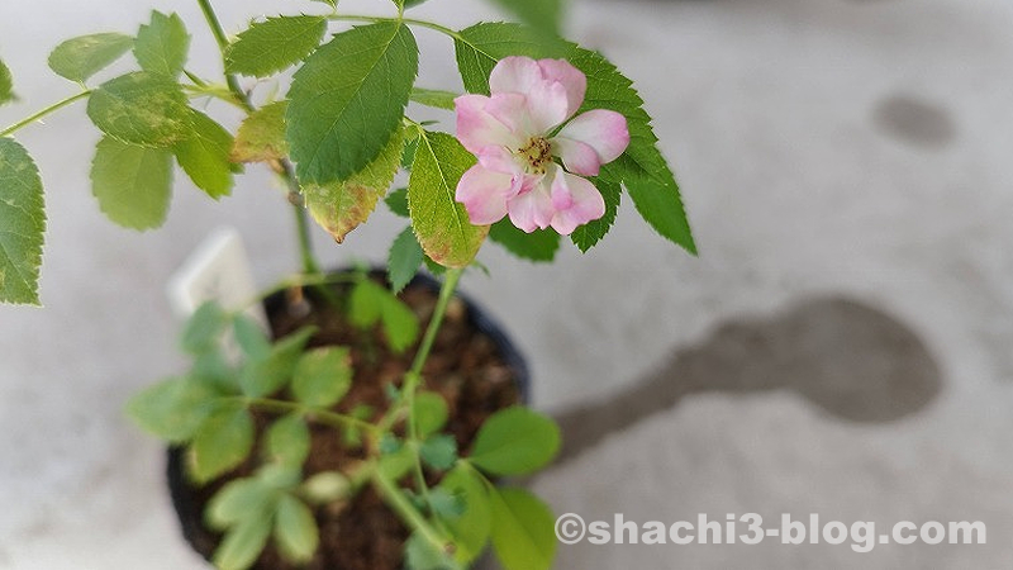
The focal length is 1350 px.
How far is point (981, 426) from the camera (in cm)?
49.0
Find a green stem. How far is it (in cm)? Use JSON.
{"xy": [398, 19], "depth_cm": 24.0}
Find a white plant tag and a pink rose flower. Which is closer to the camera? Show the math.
White plant tag: pixel (215, 278), depth ≈ 39.3 cm
Pink rose flower: pixel (536, 147), depth ≈ 23.8 cm
Comparison: 23.8 < 39.3
Answer: pink rose flower
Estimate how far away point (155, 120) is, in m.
0.25
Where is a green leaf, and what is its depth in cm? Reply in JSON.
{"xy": [638, 153], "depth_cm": 23.7}
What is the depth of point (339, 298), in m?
0.44
